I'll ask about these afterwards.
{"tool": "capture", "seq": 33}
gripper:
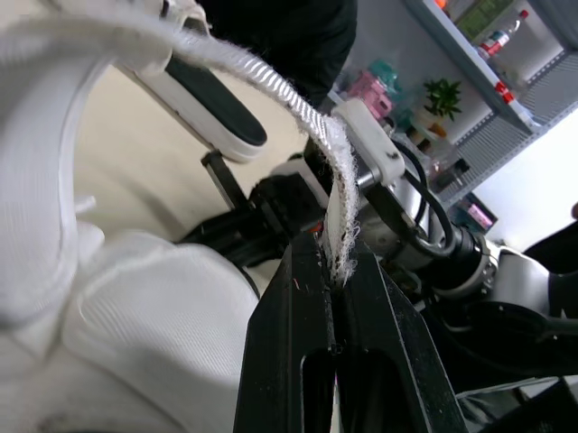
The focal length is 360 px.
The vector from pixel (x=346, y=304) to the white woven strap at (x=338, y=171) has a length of 2.6 centimeters.
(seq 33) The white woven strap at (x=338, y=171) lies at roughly 7.2 centimeters from the camera.
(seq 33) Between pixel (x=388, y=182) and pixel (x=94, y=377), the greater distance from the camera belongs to pixel (x=388, y=182).
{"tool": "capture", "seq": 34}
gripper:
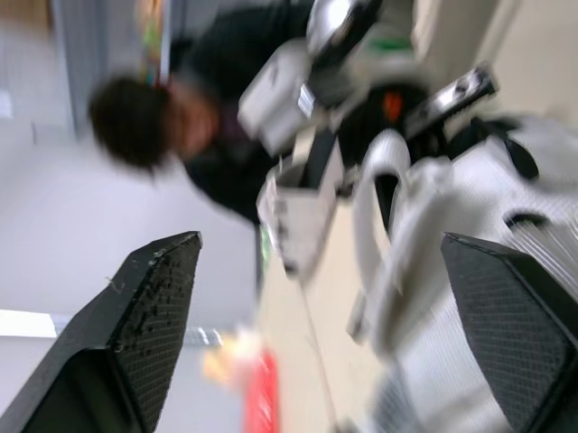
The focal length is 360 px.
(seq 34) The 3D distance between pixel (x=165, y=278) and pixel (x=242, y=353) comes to 69.1 centimeters.
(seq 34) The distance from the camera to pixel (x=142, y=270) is 7.1 centimeters.
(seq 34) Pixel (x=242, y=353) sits 71.1 centimeters from the camera.
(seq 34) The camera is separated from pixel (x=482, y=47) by 25.5 centimeters.
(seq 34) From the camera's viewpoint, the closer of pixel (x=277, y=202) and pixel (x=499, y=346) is pixel (x=499, y=346).
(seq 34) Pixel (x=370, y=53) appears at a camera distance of 18.9 centimeters.
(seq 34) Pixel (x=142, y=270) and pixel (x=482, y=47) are 28.4 centimeters apart.
